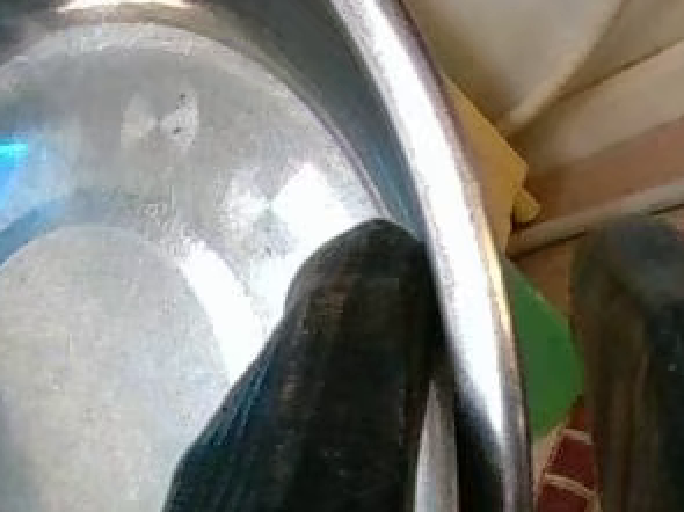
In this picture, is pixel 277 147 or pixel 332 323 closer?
pixel 332 323

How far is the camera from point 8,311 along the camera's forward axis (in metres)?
0.169

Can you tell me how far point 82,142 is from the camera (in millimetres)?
162

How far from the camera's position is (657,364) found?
7.1cm

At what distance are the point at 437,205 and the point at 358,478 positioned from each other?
0.087ft

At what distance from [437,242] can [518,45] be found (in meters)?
0.386

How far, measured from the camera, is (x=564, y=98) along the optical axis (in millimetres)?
454

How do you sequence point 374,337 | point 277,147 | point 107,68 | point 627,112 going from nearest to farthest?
1. point 374,337
2. point 277,147
3. point 107,68
4. point 627,112

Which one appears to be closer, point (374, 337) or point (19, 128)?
point (374, 337)

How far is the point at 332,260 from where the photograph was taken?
0.086 meters

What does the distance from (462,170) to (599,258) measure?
0.73 inches

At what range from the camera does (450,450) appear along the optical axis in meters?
0.085

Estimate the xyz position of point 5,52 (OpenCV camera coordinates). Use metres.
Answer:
(-0.058, -0.036, 0.166)

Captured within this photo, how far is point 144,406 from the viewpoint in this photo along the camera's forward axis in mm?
147

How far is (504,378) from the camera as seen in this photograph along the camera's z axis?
7.9cm

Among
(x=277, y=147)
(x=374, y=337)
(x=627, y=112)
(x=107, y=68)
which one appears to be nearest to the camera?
(x=374, y=337)

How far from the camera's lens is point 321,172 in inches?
5.06

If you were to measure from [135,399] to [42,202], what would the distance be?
4.1 cm

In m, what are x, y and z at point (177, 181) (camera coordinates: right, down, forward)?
(-0.025, -0.012, 0.148)

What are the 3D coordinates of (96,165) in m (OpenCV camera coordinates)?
(-0.041, -0.015, 0.160)

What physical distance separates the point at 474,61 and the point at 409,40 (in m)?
0.387

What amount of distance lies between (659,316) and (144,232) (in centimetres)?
9.7
